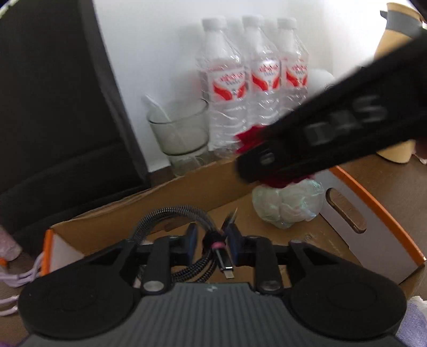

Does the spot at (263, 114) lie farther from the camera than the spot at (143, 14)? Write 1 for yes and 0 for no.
1
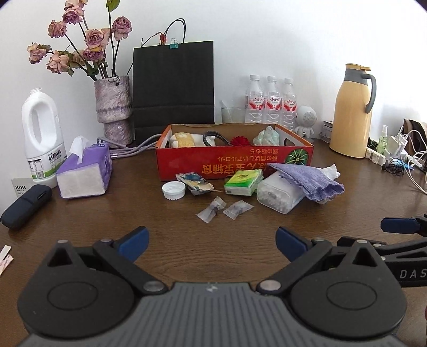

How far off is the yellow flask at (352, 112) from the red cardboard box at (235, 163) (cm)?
approximately 44.8 centimeters
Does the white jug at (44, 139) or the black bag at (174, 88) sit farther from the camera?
the black bag
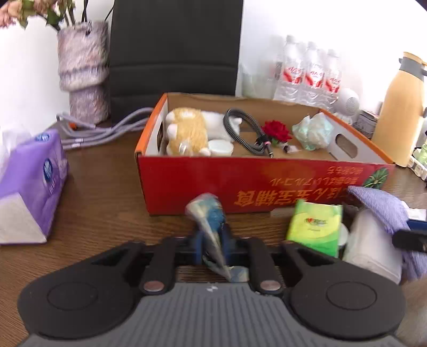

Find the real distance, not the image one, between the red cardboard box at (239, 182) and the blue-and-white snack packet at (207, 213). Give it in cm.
approximately 5.2 centimeters
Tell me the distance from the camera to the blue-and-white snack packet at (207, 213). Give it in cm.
approximately 13.6 centimeters
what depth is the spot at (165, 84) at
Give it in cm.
approximately 34.4 centimeters
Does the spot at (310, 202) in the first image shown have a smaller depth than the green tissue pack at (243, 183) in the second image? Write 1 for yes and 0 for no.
1
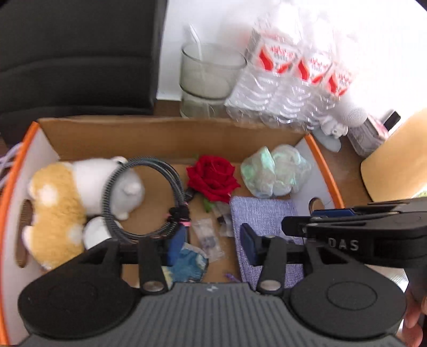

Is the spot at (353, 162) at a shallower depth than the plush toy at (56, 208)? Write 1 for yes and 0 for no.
0
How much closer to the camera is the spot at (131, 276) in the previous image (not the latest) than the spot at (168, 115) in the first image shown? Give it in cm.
20.8 centimeters
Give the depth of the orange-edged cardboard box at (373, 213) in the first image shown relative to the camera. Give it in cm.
approximately 14.7 centimeters
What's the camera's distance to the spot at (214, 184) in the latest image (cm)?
approximately 21.0 centimeters
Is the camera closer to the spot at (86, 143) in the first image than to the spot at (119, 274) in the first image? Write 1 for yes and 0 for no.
0
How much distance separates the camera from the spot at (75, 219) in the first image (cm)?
approximately 17.9 centimeters
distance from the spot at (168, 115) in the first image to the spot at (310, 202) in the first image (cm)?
approximately 22.2 centimeters
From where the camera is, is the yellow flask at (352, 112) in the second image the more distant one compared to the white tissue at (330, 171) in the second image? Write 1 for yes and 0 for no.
1
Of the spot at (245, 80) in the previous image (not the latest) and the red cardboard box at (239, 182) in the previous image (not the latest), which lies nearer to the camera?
the red cardboard box at (239, 182) in the previous image (not the latest)
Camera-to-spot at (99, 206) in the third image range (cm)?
approximately 19.4 centimeters
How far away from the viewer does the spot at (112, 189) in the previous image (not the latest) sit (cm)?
approximately 21.9 centimeters
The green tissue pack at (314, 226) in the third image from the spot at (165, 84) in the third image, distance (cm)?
approximately 34.3 centimeters
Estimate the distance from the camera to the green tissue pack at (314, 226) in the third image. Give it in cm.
approximately 16.2 centimeters
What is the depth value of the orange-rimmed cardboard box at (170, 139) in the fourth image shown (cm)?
approximately 20.4 centimeters
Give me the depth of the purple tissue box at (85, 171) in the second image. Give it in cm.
approximately 31.3 centimeters
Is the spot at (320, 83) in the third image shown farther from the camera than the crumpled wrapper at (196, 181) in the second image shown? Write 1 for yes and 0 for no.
1
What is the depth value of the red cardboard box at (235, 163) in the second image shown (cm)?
approximately 38.7 centimeters
